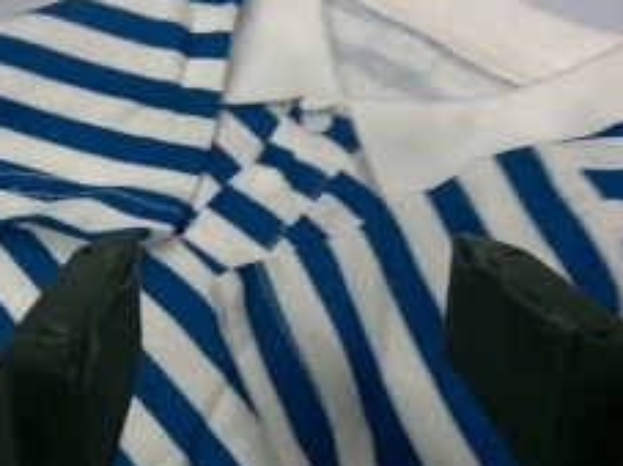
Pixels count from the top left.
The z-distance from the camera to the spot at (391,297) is 15 centimeters.
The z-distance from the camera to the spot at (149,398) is 14 centimeters.
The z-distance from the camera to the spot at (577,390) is 7 centimeters.
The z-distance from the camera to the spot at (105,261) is 9 centimeters.
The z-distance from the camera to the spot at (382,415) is 13 centimeters.
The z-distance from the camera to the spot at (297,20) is 19 centimeters.
